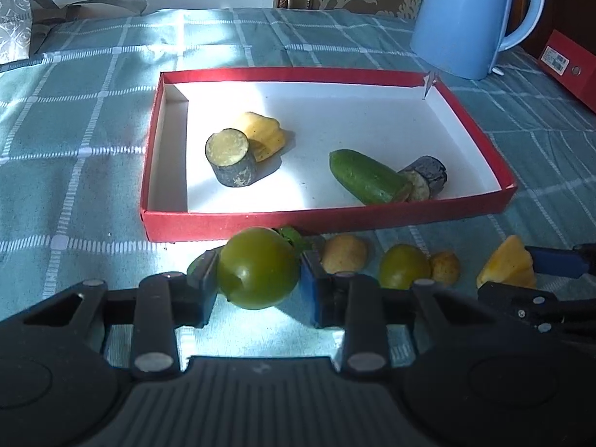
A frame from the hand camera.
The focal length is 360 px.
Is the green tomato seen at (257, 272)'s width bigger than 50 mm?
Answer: No
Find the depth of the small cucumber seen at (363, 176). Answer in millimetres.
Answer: 269 mm
